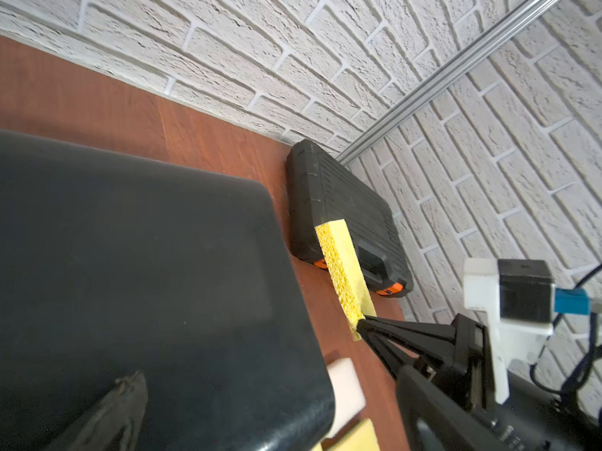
1. I wonder if the surface at [475, 81] is further away from the camera than the surface at [16, 128]. Reply YES or NO.
YES
2. I wonder if the surface at [26, 84] is further away from the camera than the surface at [67, 274]. Reply YES or NO.
YES
3. I wonder if the surface at [413, 327] is further away from the camera than the surface at [330, 74]. Reply YES or NO.
NO
4. Looking at this photo, what's the depth of the surface at [154, 264], in centimetres? Digits only.
11.8
5. Estimate the true distance between the surface at [475, 81] and the surface at [330, 74]. Answer in centimetres. Digits only.
37.1
6. Compute the norm of the vector from the surface at [67, 274] to the surface at [16, 128]. Answer in centimetres. Digits only.
29.2
7. what is distance between the surface at [154, 264] and the surface at [26, 84]
Answer in centimetres. Digits only.
34.7
